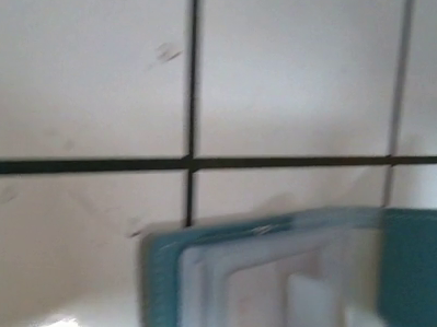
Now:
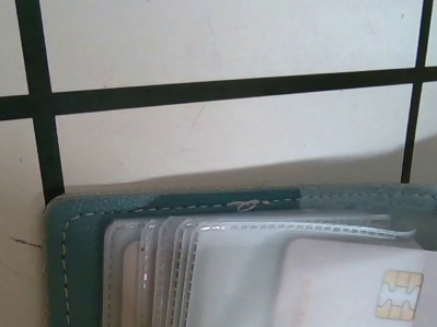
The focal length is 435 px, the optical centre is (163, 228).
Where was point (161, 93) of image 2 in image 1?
[253, 160]
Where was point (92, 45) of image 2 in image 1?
[222, 130]
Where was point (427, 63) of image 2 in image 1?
[397, 154]
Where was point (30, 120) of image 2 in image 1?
[186, 170]
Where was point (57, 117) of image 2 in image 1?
[199, 170]
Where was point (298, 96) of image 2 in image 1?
[324, 168]
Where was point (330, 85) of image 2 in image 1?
[341, 163]
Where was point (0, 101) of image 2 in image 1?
[173, 158]
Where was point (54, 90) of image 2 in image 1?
[200, 154]
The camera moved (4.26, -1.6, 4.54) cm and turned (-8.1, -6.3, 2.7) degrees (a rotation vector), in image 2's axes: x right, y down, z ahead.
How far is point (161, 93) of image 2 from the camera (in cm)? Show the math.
In image 1: (253, 160)
Lens distortion: small
Corrected for the turn = (253, 160) rotated by (8.1, 6.3, -2.7) degrees = (303, 86)
Parallax in x = 303 - 161 = 142 px
Pixels from centre = 303 - 163 = 140 px
Depth = (focal length · move right - pixels from centre · move ahead) / parallax = (435 · 4.26 - 140 · 4.54) / 142 = (1853.1 - 635.6) / 142 = 1217.5 / 142 = 8.6 cm
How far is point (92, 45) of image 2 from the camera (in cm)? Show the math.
In image 1: (222, 130)
Lens distortion: small
Corrected for the turn = (222, 130) rotated by (8.1, 6.3, -2.7) degrees = (269, 56)
Parallax in x = 269 - 92 = 177 px
Pixels from centre = 269 - 163 = 106 px
Depth = (focal length · move right - pixels from centre · move ahead) / parallax = (435 · 4.26 - 106 · 4.54) / 177 = (1853.1 - 481.24) / 177 = 1371.86 / 177 = 7.8 cm
